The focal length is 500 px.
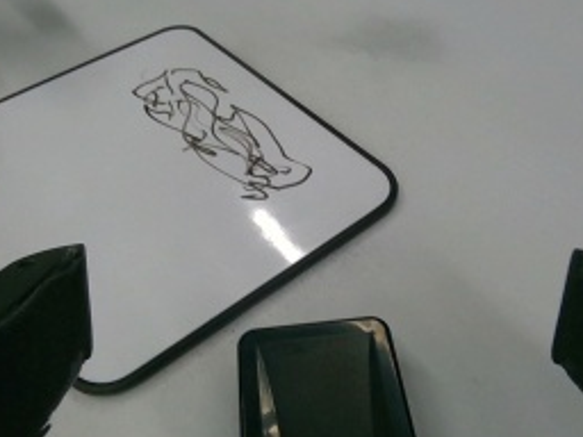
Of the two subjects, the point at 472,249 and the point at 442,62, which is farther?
the point at 442,62

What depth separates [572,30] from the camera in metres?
0.31

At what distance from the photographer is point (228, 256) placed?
0.21m

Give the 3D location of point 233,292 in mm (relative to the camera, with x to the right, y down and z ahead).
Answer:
(-23, 29, 195)

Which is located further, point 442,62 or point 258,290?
point 442,62

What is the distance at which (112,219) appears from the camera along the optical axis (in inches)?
8.79

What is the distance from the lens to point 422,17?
0.32m

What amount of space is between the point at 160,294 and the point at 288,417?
0.261 feet

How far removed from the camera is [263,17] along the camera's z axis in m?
0.34

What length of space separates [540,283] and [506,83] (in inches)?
5.13

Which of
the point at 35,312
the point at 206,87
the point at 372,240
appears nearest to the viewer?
the point at 35,312

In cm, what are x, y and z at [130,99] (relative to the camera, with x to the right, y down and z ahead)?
(-9.2, -6.8, 28.0)

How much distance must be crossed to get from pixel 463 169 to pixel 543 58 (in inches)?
4.28

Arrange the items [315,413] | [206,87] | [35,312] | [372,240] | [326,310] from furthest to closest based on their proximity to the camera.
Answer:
[206,87] > [372,240] > [326,310] > [315,413] > [35,312]

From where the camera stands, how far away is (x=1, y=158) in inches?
10.04

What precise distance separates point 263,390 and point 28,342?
0.299 ft

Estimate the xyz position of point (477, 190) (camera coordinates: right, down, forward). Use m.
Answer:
(0.084, -0.013, 0.228)

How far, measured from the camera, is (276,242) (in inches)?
8.23

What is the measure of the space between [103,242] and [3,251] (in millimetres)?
46

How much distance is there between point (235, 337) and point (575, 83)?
22.9 centimetres

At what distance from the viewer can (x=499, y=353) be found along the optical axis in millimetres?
178

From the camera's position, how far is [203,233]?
0.705 feet

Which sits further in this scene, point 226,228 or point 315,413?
point 226,228
